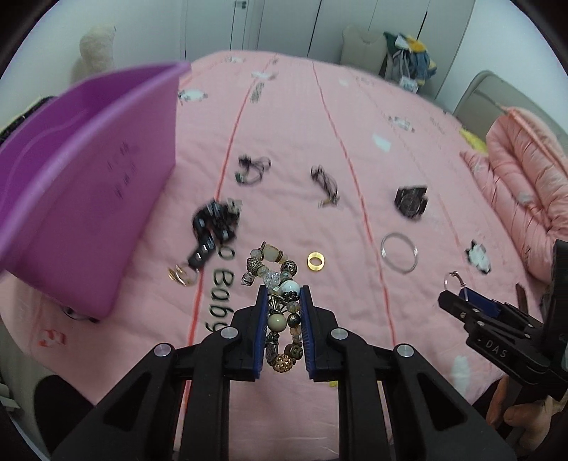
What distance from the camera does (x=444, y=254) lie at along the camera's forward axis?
337 millimetres

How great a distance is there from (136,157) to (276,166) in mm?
244

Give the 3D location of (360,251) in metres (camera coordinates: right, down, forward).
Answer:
(0.112, 0.022, 0.306)

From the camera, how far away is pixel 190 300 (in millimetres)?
225

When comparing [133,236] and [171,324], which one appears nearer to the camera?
[171,324]

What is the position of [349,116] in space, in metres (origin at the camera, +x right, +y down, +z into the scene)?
(0.205, -0.381, 0.587)

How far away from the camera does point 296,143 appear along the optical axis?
43.3cm

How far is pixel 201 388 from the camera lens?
0.04 m

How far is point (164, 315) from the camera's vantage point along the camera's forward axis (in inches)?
8.10

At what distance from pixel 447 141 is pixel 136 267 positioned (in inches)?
47.16

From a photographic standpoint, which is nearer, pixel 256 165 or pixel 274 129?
pixel 256 165

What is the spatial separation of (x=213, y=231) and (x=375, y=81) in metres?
1.47

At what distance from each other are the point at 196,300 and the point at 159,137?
215 mm

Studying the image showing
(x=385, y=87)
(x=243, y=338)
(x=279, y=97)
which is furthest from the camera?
(x=385, y=87)

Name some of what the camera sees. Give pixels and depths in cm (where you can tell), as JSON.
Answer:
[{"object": "folded pink quilt", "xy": [522, 184]}, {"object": "purple box", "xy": [82, 198]}, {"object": "black strap keychain", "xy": [213, 227], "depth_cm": 27.2}, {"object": "beaded charm bracelet", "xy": [275, 280]}, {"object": "gold ring", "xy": [316, 261]}]

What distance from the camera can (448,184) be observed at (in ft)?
1.64

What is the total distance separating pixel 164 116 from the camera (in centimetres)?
22.3

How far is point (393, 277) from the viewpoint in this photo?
0.29 meters
